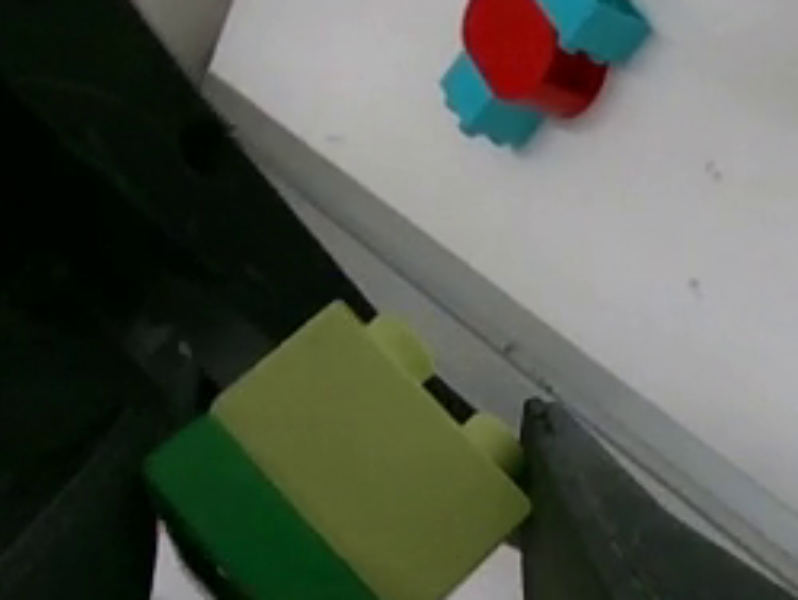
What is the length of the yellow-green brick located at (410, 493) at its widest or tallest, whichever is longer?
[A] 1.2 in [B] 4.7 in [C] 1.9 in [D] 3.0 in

[A] 1.2 in

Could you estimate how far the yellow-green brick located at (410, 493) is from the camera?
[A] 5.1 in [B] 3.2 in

[A] 5.1 in

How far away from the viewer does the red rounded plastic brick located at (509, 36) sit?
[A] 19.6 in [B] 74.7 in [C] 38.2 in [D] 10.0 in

[A] 19.6 in

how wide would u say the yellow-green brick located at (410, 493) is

0.7 in

